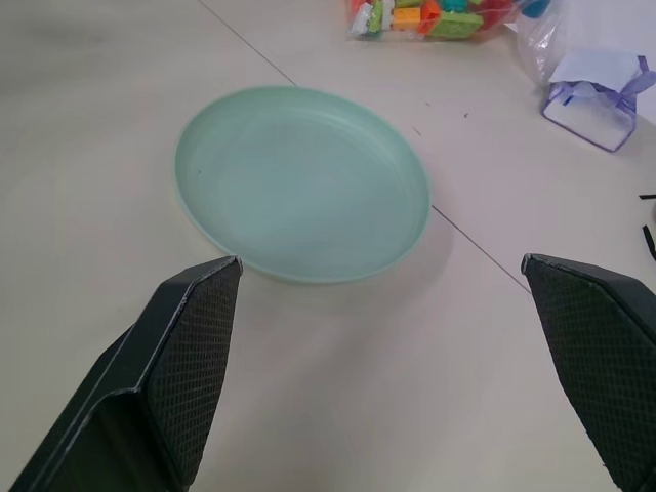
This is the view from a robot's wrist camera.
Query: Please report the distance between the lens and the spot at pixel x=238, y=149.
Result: Its depth is about 0.322 metres.
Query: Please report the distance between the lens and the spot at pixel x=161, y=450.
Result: Its depth is about 0.062 metres.
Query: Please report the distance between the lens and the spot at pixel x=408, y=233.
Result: Its depth is about 0.308 metres.
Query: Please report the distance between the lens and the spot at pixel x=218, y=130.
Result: Its depth is about 0.320 metres.
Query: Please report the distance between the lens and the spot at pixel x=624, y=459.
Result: Its depth is about 0.068 metres.
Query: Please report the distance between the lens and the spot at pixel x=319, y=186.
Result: Its depth is about 0.323 metres.
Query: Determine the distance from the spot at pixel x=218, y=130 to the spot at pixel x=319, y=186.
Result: Roughly 0.090 metres.
